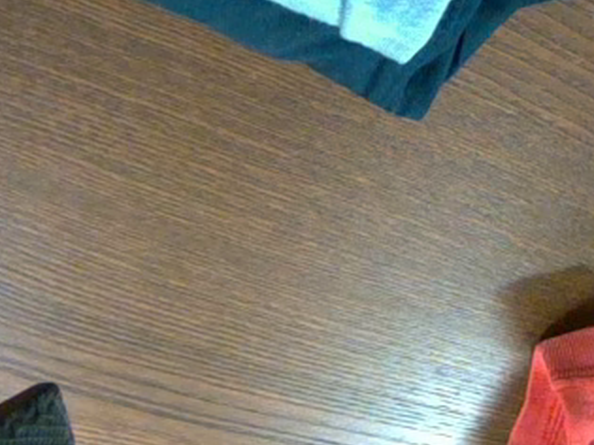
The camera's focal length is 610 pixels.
Question: how far away is the spot at pixel (474, 197) from the camera in this shot
Answer: Roughly 23.2 centimetres

Question: Under 8 centimetres from the camera, the spot at pixel (214, 21)?
Answer: No

Question: Distance of the spot at pixel (557, 440) from the lens?
Answer: Roughly 25.5 centimetres

